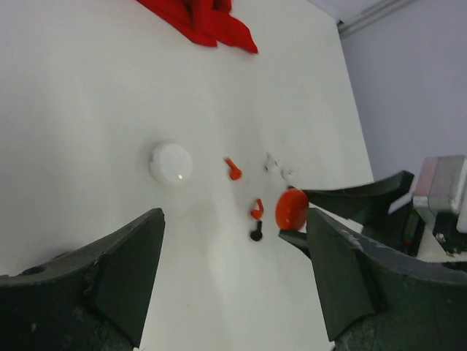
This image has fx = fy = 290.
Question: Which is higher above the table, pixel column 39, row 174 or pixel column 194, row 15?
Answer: Pixel column 194, row 15.

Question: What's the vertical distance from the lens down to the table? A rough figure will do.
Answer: 27 centimetres.

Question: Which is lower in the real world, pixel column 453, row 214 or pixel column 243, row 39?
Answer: Pixel column 243, row 39.

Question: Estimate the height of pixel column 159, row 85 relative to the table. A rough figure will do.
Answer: 0 centimetres.

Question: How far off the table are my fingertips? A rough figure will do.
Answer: 16 centimetres.

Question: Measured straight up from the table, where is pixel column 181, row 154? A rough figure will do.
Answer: 2 centimetres.

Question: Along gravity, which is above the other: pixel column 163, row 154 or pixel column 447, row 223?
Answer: Pixel column 447, row 223.

